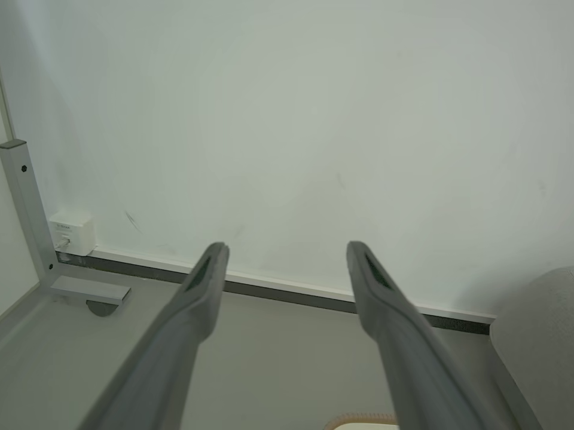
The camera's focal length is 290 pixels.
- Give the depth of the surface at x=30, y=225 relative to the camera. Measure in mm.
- ~529 mm
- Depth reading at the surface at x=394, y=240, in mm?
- ~689 mm
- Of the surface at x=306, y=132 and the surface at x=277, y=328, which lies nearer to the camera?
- the surface at x=306, y=132
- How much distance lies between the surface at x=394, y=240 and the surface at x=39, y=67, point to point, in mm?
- ~839 mm
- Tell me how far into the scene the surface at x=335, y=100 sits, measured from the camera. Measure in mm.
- ~563 mm
